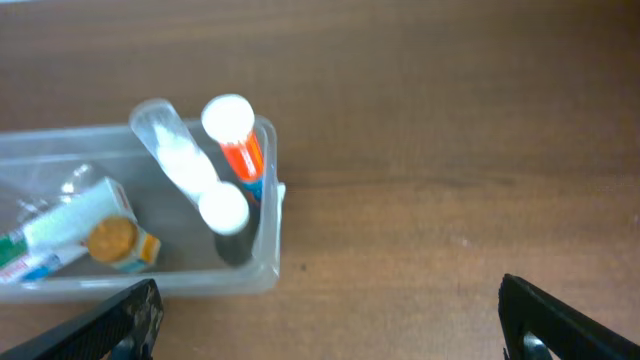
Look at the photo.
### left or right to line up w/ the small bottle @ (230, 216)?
left

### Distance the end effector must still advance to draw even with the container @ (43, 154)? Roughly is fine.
~8 inches

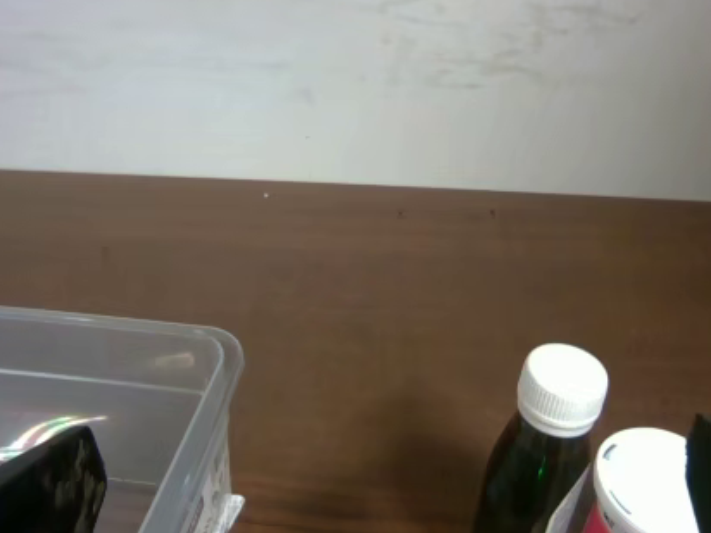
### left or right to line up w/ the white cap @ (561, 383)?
right

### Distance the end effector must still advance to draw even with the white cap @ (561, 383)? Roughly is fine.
~3 inches

